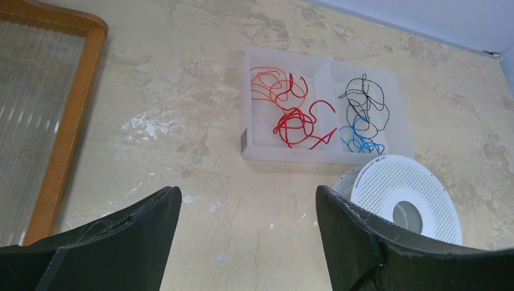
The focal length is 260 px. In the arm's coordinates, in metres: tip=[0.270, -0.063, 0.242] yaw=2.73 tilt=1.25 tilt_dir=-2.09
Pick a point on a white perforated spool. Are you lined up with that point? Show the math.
White perforated spool: pixel (395, 180)
Where the gripper would land, going straight down: (203, 230)
Error right in the image ~ 0.273 m
Error up in the image ~ 0.074 m
Image right, in the arm's axes = (cos(yaw), sin(yaw)) = (cos(2.73), sin(2.73)) = (-0.916, 0.400)
Image up, in the arm's axes = (-sin(yaw), cos(yaw)) = (-0.400, -0.916)
Move = error right * image right + error up * image up = 0.273 * (-0.916, 0.400) + 0.074 * (-0.400, -0.916) = (-0.280, 0.041) m
Target = tip + move = (0.270, -0.063) + (-0.280, 0.041) = (-0.010, -0.022) m
Distance to move = sqrt((-0.280)**2 + 0.041**2) = 0.283 m
Lined up (within 0.02 m)? 0.283 >= 0.02, so no
